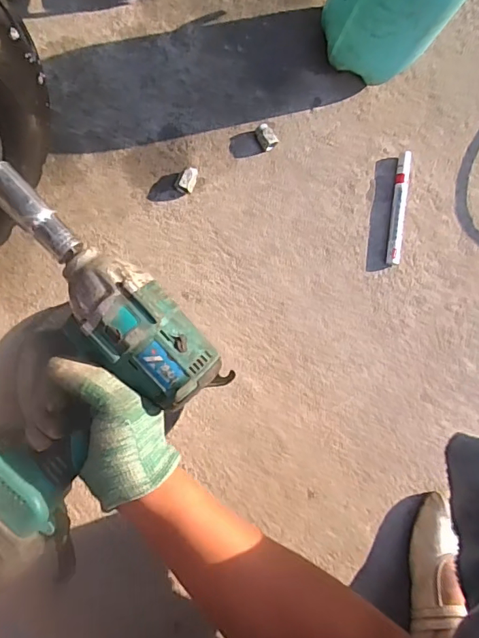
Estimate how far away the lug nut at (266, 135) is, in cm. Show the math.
Edge pixels: (258, 125), (272, 149)
Actual size parallel to the image plane ≈ 3.4 cm
Size in the image = √((272 − 258)² + (149 − 125)²) = 28 px
Focal length ≈ 470 px
Depth = focal length × actual size / size in the image = 470 × 3.4 / 28 = 57.1 cm
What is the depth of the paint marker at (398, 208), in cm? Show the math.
Edge pixels: (405, 151), (391, 266)
Actual size parallel to the image plane ≈ 14.6 cm
Size in the image = √((405 − 391)² + (266 − 151)²) = 116 px
Depth = focal length × actual size / size in the image = 470 × 14.6 / 116 = 59.2 cm
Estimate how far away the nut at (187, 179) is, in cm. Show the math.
Edge pixels: (192, 167), (182, 192)
Actual size parallel to the image plane ≈ 3.2 cm
Size in the image = √((192 − 182)² + (192 − 167)²) = 27 px
Depth = focal length × actual size / size in the image = 470 × 3.2 / 27 = 55.7 cm
